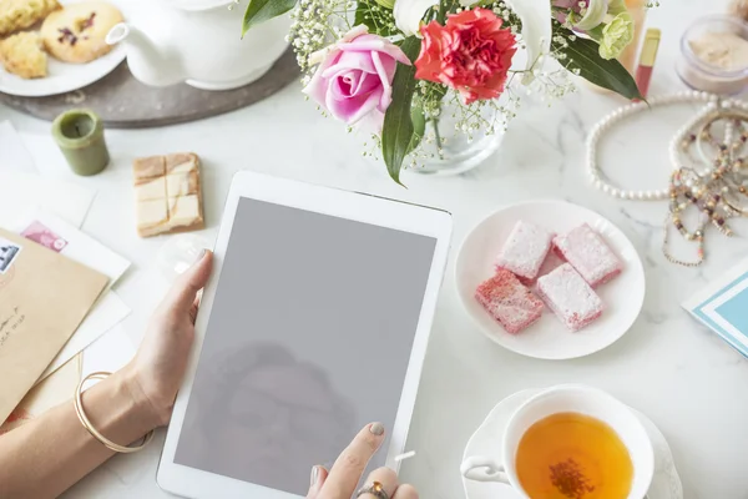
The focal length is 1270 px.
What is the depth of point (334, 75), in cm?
69.6
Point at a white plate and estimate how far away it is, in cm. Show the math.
Location: (550, 326)
Edge pixels: (460, 248), (637, 313)
Apparent span = √((637 − 460)² + (313 − 248)²) = 189 px
Real span ≈ 12.3 cm
Depth = focal length × real span / apparent span = 1270 × 12.3 / 189 = 82.7 cm
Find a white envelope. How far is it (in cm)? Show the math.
Location: (70, 242)
Edge pixels: (20, 216), (126, 270)
Apparent span = √((126 − 20)² + (270 − 216)²) = 119 px
Real span ≈ 8.2 cm
Depth = focal length × real span / apparent span = 1270 × 8.2 / 119 = 87.5 cm
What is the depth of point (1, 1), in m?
0.938
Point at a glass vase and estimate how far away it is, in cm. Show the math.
Location: (458, 140)
Edge pixels: (407, 169), (501, 115)
Apparent span = √((501 − 407)² + (169 − 115)²) = 108 px
Real span ≈ 7.5 cm
Depth = focal length × real span / apparent span = 1270 × 7.5 / 108 = 88.2 cm
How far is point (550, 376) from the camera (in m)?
0.814
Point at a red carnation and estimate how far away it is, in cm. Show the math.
Location: (468, 54)
Edge pixels: (420, 54), (514, 54)
Apparent span = 514 − 420 = 94 px
Real span ≈ 4.9 cm
Depth = focal length × real span / apparent span = 1270 × 4.9 / 94 = 66.2 cm
